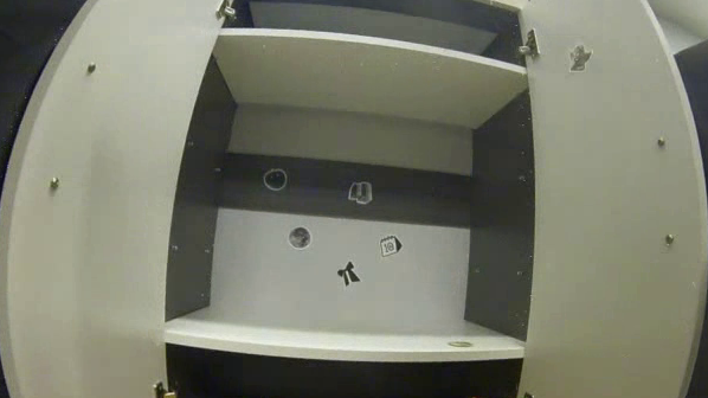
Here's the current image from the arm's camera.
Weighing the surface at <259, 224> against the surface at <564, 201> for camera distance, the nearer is the surface at <564, 201>.
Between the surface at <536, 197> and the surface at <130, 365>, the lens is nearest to the surface at <130, 365>.
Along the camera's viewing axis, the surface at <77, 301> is 20.1 cm out.
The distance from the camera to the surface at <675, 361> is 18.4 cm.
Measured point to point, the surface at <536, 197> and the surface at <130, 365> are 50.8 cm apart.
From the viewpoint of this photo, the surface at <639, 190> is 26.9 cm away.
